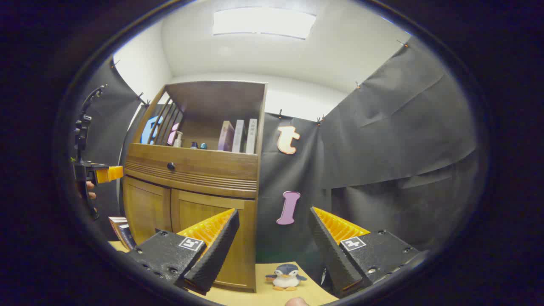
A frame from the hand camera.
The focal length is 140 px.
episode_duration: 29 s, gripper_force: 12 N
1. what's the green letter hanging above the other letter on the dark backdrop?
The upper letter is a cream or pale orange "t", not green.
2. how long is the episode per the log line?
The episode is 29 s long.
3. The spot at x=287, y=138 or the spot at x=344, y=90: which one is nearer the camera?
spot at x=287, y=138
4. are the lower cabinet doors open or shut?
shut
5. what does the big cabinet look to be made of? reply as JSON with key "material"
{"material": "wood"}
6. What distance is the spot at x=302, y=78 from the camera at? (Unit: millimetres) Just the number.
1959
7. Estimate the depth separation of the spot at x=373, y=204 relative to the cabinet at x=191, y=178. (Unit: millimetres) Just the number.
132
